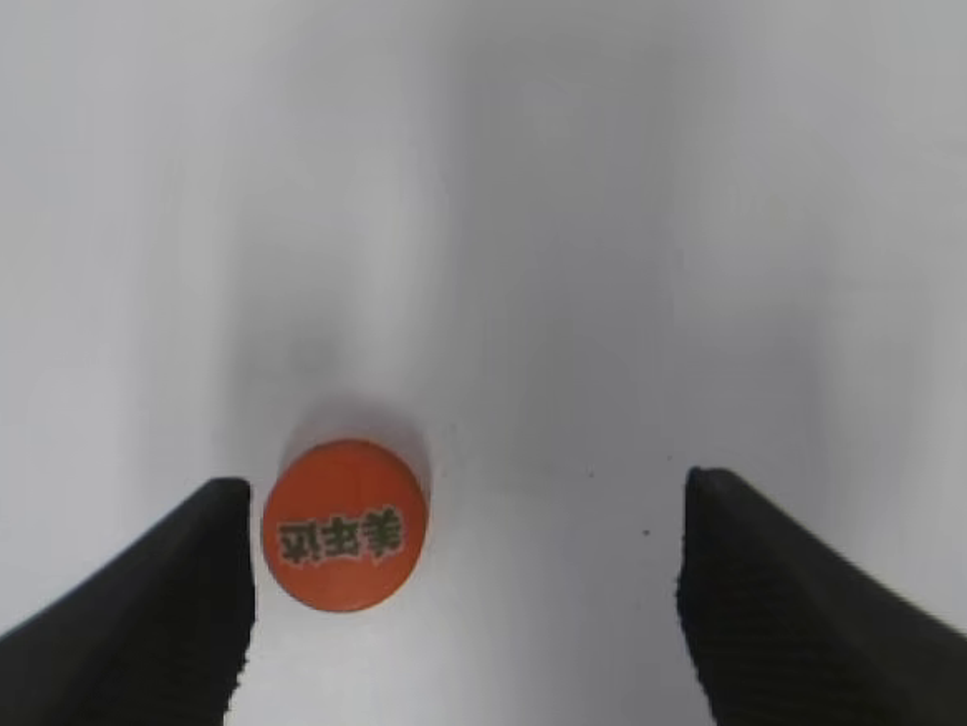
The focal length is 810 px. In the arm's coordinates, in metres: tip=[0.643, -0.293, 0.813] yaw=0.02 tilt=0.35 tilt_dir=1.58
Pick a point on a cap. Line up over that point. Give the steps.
Cap: at (345, 524)
Going straight down, the gripper lands at: (467, 492)
Offset right in the image ≈ -0.020 m
Offset up in the image ≈ -0.002 m
Image right, in the arm's axes = (cos(yaw), sin(yaw)) = (cos(0.02), sin(0.02)) = (1.000, 0.020)
Image up, in the arm's axes = (-sin(yaw), cos(yaw)) = (-0.020, 1.000)
Move = offset right × image right + offset up × image up = -0.020 × (1.000, 0.020) + (-0.002) × (-0.020, 1.000) = (-0.020, -0.002) m
Goal = tip + move = (0.643, -0.293) + (-0.020, -0.002) = (0.623, -0.295) m
Length of the move = √((-0.020)² + (-0.002)²) = 0.02010 m
Lined up before moving (within 0.02 m)? 0.02010 ≥ 0.02, so no
